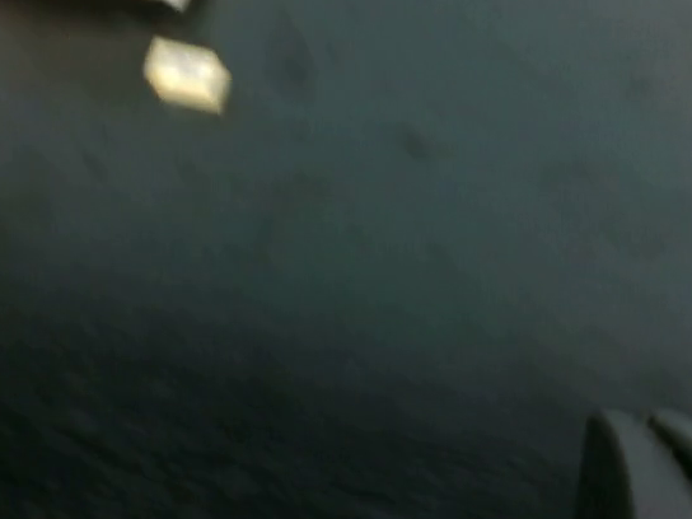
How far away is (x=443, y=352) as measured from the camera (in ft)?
1.25

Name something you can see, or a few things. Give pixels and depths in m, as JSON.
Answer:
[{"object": "eraser", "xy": [188, 76], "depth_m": 0.417}]

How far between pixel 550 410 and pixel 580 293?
0.07 metres

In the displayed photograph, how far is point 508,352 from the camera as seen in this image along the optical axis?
38.7 cm

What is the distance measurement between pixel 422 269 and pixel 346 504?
4.84 inches

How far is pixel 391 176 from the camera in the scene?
416mm

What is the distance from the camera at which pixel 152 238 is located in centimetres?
37.8

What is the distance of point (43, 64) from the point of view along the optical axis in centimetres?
40.6

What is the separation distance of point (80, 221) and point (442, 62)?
22.3 centimetres

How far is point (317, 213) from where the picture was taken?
40.0 cm

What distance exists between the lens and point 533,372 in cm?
38.6

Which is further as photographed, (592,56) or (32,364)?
(592,56)

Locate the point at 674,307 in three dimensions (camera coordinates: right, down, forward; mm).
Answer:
(173, 25, 413)

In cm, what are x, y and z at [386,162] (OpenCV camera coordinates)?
(2.2, -5.3, 41.9)

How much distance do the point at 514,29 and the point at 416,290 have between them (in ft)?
0.61

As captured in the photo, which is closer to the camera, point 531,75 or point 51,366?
point 51,366

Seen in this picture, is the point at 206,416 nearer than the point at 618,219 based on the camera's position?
Yes

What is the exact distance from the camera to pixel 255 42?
0.44 meters
